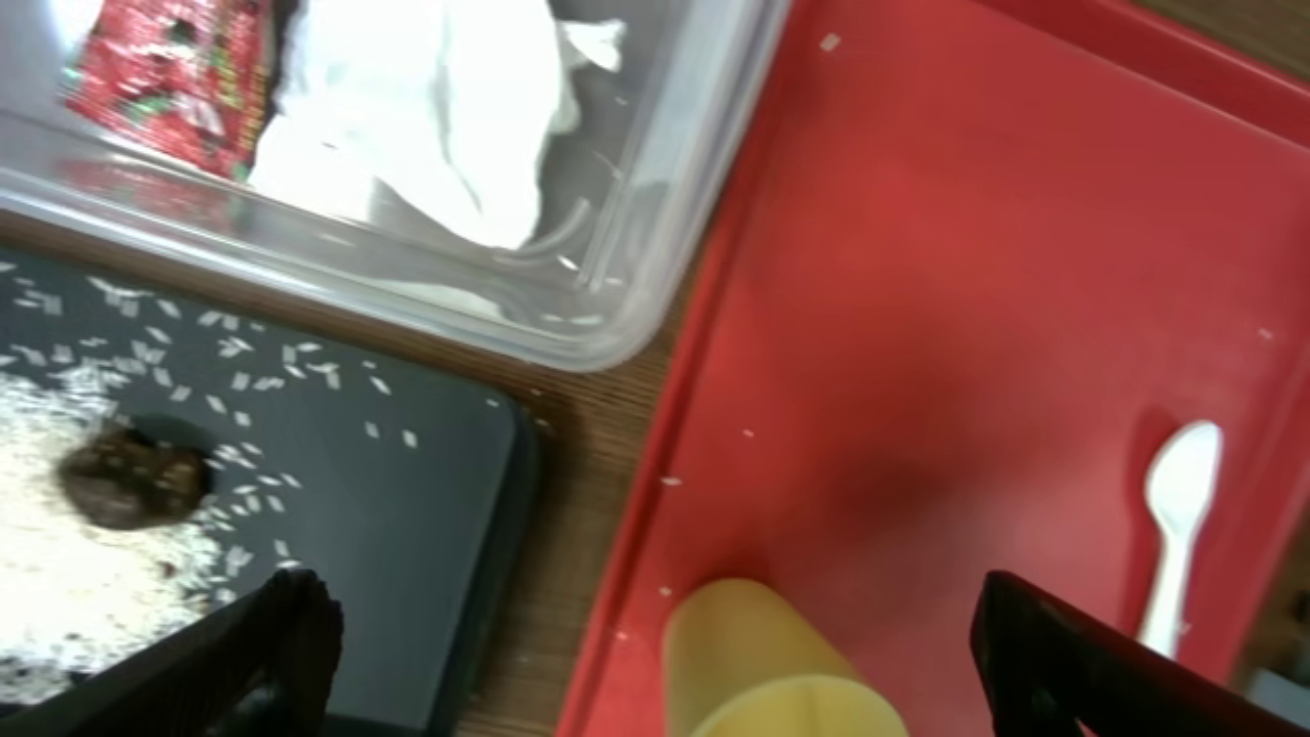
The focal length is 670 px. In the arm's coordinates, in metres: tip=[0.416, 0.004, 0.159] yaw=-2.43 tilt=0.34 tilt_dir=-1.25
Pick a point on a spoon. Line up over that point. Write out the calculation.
Spoon: at (1184, 467)
Where the gripper would land: (597, 396)
Gap right in the picture ≈ 0.261 m
Gap up in the picture ≈ -0.034 m
Picture right, in the arm's axes = (cos(yaw), sin(yaw)) = (cos(-2.43), sin(-2.43)) = (-0.757, -0.653)
Picture up, in the arm's axes = (-sin(yaw), cos(yaw)) = (0.653, -0.757)
Move = gap right × picture right + gap up × picture up = 0.261 × (-0.757, -0.653) + (-0.034) × (0.653, -0.757) = (-0.220, -0.145) m
Target = tip + move = (0.416, 0.004) + (-0.220, -0.145) = (0.196, -0.141) m
Distance to move = √((-0.220)² + (-0.145)²) = 0.263 m
Lined up before moving (within 0.02 m)? 0.263 ≥ 0.02, so no
